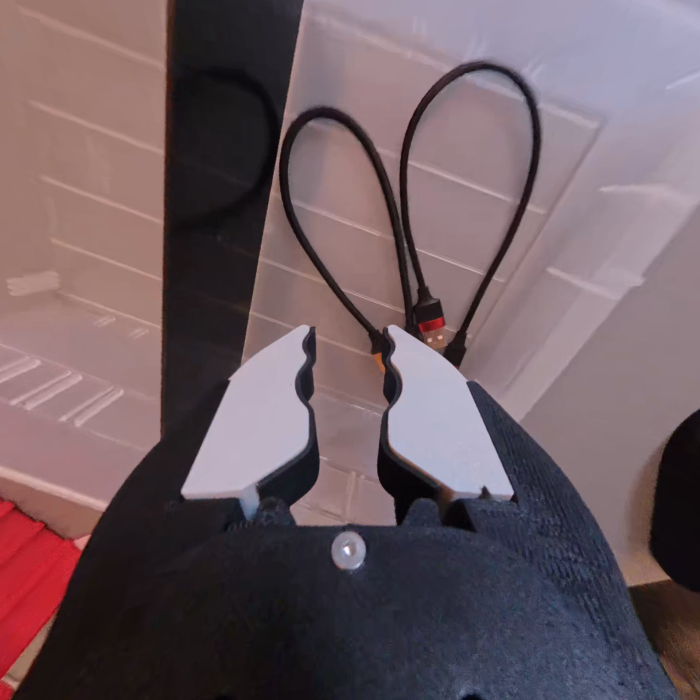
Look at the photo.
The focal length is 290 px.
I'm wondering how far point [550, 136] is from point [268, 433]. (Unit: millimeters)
164 millimetres

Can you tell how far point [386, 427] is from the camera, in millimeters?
78 millimetres

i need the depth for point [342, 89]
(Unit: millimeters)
129 millimetres

